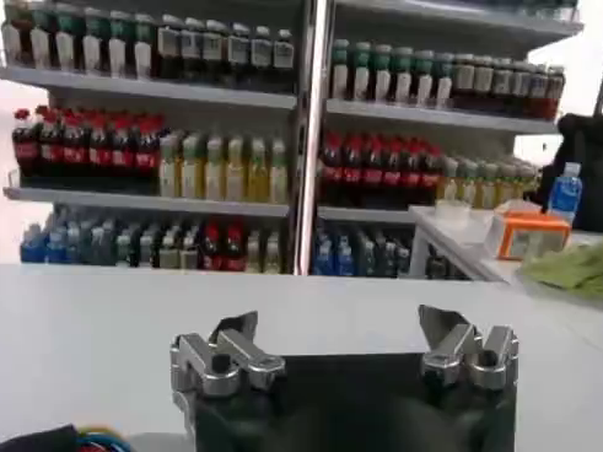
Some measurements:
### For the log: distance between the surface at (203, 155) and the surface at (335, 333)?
Approximately 1027mm.

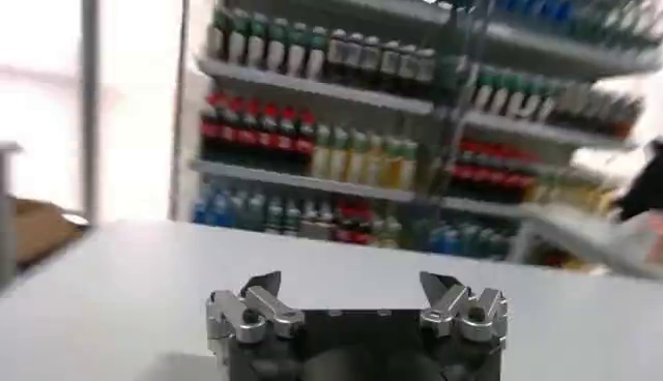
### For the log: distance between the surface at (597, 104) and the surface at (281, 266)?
Approximately 1609mm.

